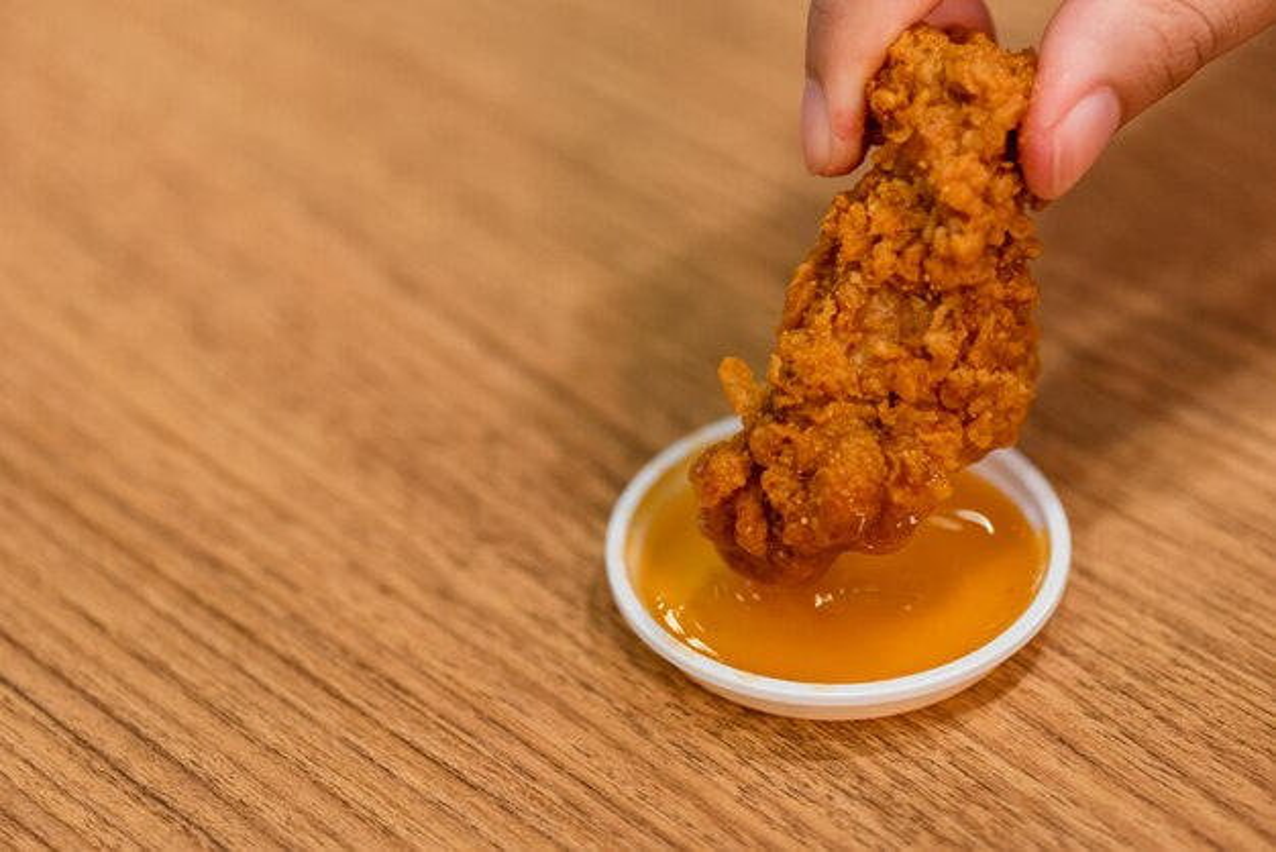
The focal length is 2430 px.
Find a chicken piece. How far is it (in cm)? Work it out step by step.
Pixel: (891, 327)
Opposite edges: (785, 579), (1001, 49)
Apparent size = sqrt((1001 - 785)^2 + (579 - 49)^2) = 572 px
Real size ≈ 8.2 cm
Depth = focal length * real size / apparent size = 2430 * 8.2 / 572 = 34.8 cm
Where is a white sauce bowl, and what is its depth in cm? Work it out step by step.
Pixel: (869, 691)
Opposite edges: (620, 606), (1060, 598)
Apparent size = sqrt((1060 - 620)^2 + (606 - 598)^2) = 440 px
Real size ≈ 6.4 cm
Depth = focal length * real size / apparent size = 2430 * 6.4 / 440 = 35.3 cm
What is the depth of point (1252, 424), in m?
0.405
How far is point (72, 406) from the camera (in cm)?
43.2
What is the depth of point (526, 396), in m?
0.431
